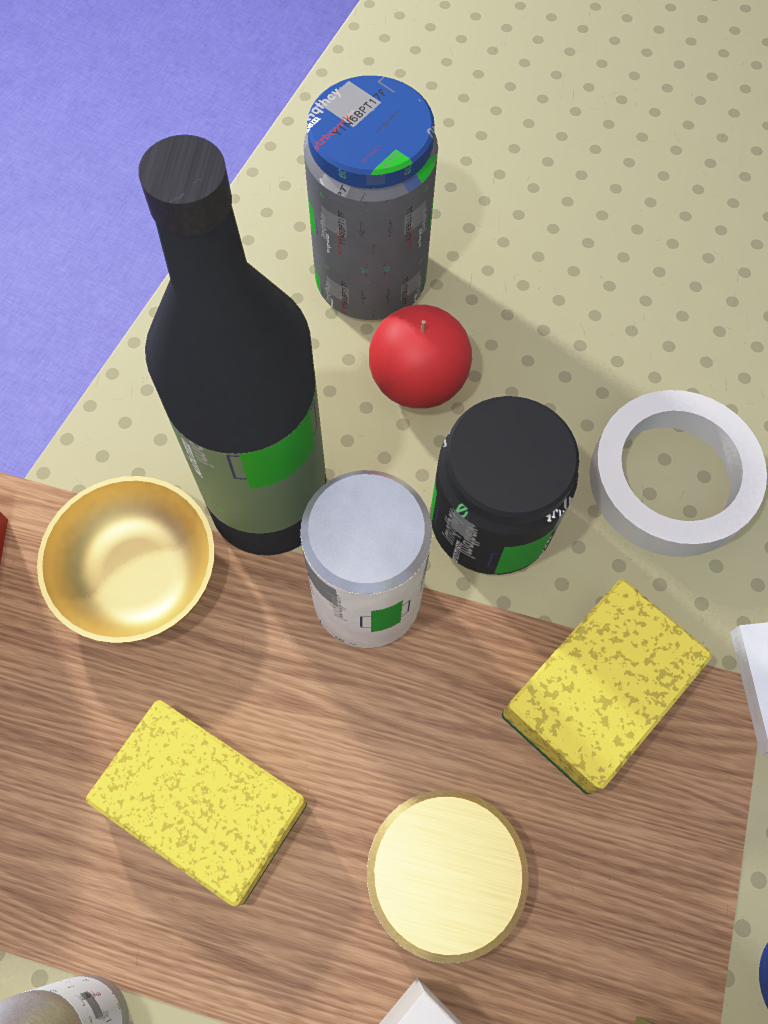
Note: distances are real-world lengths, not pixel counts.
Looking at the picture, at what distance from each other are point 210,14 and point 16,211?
1.595 ft

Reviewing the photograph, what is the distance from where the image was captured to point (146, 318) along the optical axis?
2.153 ft

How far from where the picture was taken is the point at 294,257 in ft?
2.220

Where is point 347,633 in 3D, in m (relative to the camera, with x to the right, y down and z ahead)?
(-0.021, 0.070, 0.543)

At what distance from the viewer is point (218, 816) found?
508 mm

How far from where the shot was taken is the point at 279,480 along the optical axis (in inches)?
19.48

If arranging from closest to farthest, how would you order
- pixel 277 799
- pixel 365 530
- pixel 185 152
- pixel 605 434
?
pixel 185 152 < pixel 365 530 < pixel 277 799 < pixel 605 434

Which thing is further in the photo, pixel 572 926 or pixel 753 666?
pixel 753 666

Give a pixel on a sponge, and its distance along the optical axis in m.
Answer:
(606,687), 0.529 m

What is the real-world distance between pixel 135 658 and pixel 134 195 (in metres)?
1.071

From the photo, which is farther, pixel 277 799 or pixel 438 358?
pixel 438 358

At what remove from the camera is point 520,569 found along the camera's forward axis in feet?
1.920

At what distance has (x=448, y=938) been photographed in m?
0.482

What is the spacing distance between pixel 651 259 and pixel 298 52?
3.603ft

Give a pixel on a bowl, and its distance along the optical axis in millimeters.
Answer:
(126, 559), 587 millimeters

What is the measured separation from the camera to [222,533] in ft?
1.930

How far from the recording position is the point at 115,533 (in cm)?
59.3

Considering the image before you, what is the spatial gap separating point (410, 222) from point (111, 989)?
1.496ft

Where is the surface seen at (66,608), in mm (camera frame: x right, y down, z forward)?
(-188, 57, 561)
